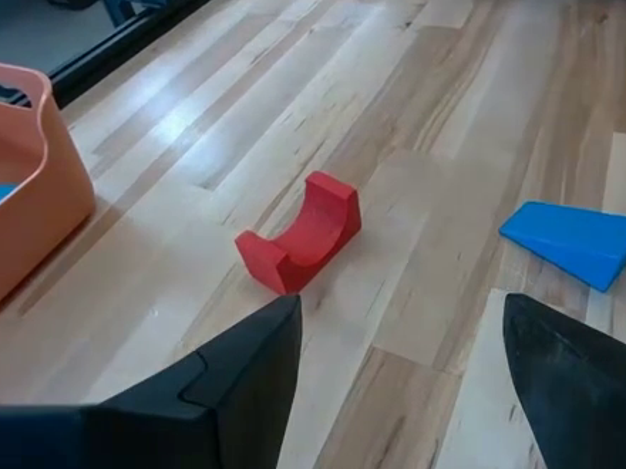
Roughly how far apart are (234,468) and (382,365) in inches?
5.59

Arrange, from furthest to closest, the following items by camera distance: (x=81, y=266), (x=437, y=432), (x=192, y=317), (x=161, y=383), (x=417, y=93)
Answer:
1. (x=417, y=93)
2. (x=81, y=266)
3. (x=192, y=317)
4. (x=437, y=432)
5. (x=161, y=383)

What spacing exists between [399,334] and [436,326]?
1.8cm

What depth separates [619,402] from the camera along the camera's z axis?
0.201 ft

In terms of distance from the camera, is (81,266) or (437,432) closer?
(437,432)

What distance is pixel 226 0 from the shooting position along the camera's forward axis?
501mm

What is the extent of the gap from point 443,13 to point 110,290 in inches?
14.09

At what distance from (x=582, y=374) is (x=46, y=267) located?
0.935 ft

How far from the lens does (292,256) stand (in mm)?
237

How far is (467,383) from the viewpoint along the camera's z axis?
18.7 cm

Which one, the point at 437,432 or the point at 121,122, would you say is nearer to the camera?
the point at 437,432

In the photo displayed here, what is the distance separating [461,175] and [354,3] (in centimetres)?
26.9

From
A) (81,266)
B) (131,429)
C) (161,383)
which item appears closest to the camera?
(131,429)

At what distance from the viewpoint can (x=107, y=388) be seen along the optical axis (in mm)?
219

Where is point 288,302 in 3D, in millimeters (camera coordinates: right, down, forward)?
(-5, 15, 101)

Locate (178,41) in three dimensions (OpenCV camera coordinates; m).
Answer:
(-0.126, -0.183, 0.453)

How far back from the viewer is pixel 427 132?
11.85 inches

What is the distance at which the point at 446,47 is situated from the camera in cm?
37.0

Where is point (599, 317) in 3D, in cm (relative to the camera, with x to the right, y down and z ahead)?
(12.9, 3.8, 19.3)

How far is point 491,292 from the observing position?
21.3 cm

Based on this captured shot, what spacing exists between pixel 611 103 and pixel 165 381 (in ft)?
1.08

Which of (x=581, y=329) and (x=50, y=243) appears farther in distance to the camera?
(x=50, y=243)

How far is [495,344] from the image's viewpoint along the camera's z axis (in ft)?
0.64
